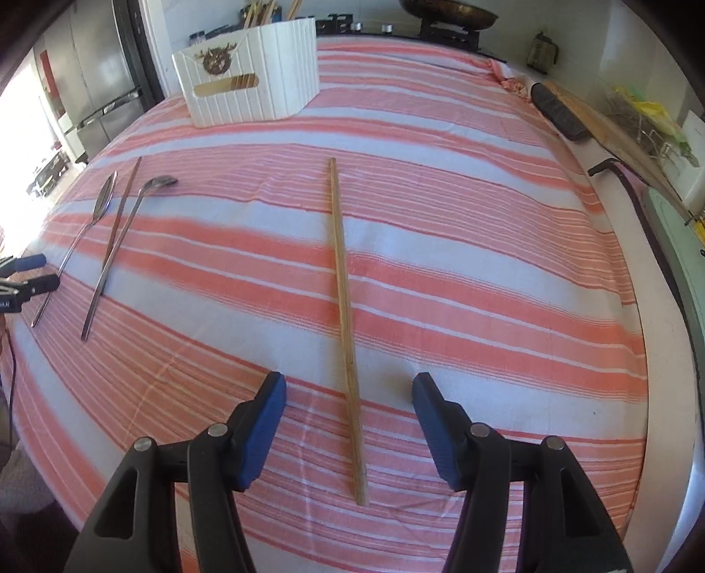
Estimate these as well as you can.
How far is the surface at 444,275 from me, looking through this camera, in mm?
151mm.
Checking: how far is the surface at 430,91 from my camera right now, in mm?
303mm.
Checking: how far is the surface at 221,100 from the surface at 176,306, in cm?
26.7cm.
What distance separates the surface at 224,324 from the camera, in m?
0.139m.
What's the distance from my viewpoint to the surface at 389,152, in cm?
21.2cm.
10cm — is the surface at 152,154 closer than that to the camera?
No.
